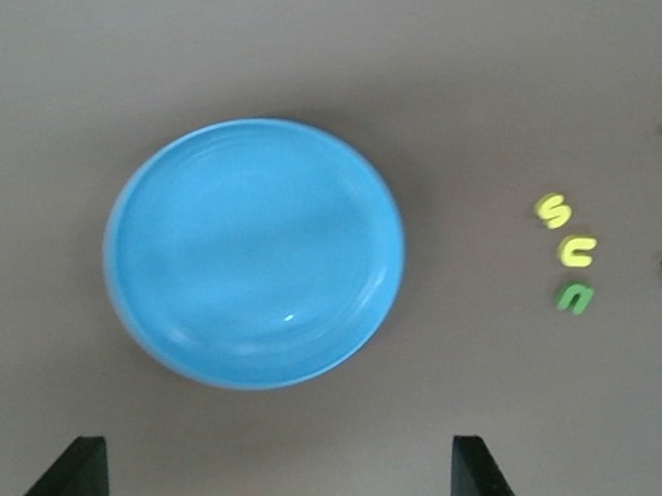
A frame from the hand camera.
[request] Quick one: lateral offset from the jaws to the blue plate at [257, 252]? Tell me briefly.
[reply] From here, 3.3 cm left.
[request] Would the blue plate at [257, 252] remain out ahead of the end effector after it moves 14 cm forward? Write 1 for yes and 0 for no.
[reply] 1
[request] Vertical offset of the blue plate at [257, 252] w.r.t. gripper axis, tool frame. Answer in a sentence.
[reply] That's 2.3 cm up, gripper frame.
